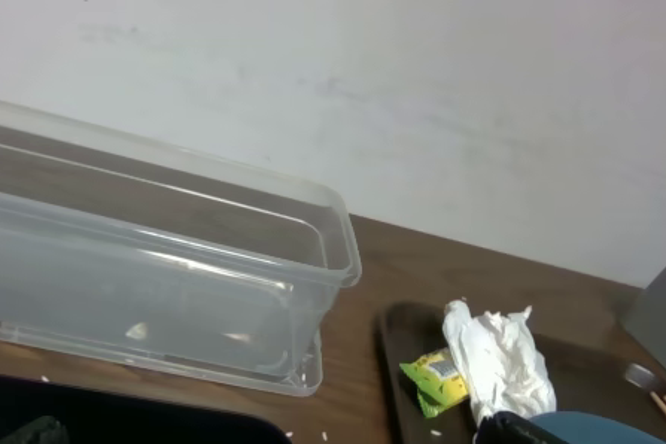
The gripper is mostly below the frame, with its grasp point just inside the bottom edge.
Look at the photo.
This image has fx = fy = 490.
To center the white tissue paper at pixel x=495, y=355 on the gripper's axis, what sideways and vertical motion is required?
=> In gripper coordinates, pointing the fingers straight at the white tissue paper at pixel x=495, y=355 calls for a shift of 16.8 cm to the right and 14.5 cm down.
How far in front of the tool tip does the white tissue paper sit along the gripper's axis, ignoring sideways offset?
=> About 22.6 cm, forward only.
